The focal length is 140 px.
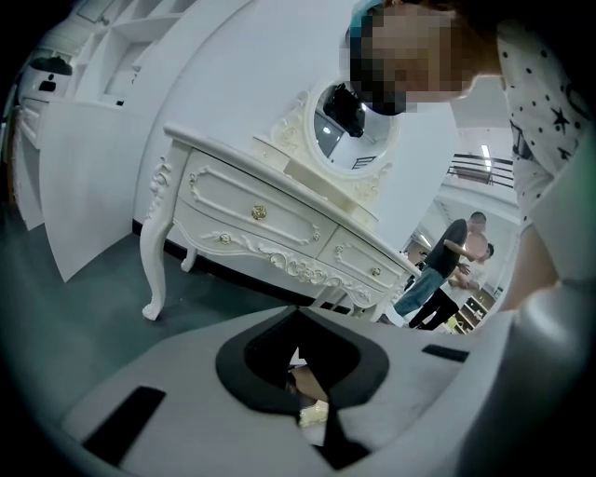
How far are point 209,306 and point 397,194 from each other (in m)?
1.301

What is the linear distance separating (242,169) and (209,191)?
8.4 centimetres

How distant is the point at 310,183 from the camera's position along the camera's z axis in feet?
1.891

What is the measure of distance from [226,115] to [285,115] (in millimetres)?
276

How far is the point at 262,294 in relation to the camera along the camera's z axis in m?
0.956

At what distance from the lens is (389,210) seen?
0.788 m

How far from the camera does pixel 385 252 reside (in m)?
0.391

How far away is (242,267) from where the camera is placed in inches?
34.47

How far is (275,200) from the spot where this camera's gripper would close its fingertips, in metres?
0.236

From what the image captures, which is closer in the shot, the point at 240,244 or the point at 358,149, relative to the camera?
the point at 240,244

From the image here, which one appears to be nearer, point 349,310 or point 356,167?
point 356,167

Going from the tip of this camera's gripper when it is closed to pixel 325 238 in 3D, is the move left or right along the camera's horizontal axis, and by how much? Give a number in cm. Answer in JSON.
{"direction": "right", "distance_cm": 7.2}

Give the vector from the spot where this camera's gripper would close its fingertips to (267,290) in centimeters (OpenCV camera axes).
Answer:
(-21.0, 32.0, 86.5)

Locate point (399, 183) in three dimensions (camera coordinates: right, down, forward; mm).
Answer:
(636, -344, 719)

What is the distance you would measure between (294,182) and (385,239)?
87.5 centimetres

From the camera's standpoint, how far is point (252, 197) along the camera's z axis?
0.278 meters

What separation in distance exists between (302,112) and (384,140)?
0.484 meters

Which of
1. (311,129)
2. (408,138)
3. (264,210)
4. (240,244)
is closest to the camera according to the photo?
(264,210)

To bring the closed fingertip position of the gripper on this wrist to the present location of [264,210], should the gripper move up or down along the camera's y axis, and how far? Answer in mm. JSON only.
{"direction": "up", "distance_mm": 113}

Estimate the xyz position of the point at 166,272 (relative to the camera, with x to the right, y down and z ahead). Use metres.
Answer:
(-0.767, 0.200, 0.649)

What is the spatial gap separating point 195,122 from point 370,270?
3.248ft

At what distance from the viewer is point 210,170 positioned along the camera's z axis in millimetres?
236

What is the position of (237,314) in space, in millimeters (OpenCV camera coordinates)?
(-338, 444, 733)

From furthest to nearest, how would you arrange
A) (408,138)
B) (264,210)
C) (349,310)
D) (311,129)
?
(349,310) > (408,138) > (311,129) > (264,210)

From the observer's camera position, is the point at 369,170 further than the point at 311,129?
Yes

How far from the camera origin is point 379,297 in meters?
0.483

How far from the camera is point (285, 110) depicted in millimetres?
512
